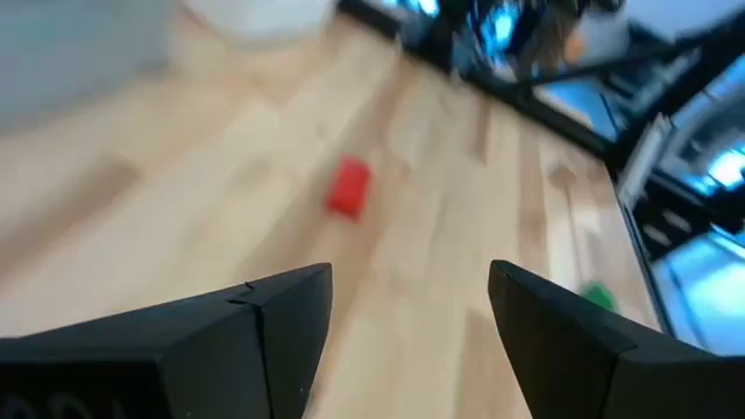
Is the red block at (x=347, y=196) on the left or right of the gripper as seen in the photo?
Left
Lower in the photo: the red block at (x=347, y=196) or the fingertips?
The fingertips
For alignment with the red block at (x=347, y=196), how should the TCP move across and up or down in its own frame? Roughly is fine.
Left: 0.04 m, down: 0.04 m
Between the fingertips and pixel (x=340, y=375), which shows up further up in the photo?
The fingertips
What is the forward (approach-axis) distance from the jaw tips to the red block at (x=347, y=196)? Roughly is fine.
0.21 m
